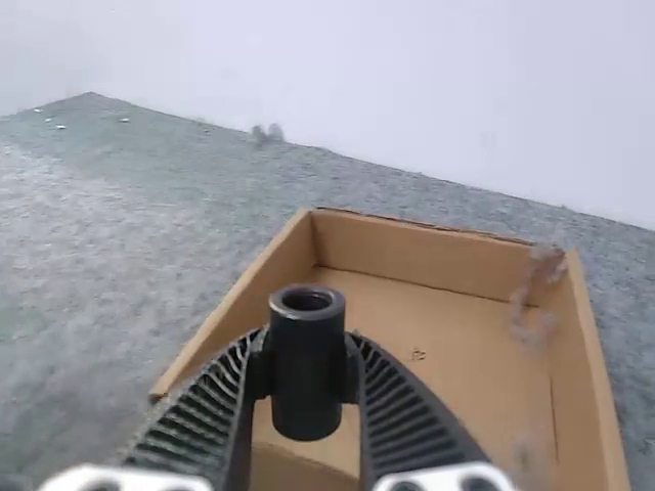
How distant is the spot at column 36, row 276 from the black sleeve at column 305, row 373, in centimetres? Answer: 27 centimetres
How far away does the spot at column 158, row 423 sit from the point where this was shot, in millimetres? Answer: 85 millimetres
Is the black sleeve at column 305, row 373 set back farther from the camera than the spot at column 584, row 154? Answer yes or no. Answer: no
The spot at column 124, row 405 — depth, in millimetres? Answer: 224 millimetres
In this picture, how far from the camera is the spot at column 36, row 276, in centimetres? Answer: 30 centimetres
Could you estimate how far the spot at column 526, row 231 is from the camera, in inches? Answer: 15 inches
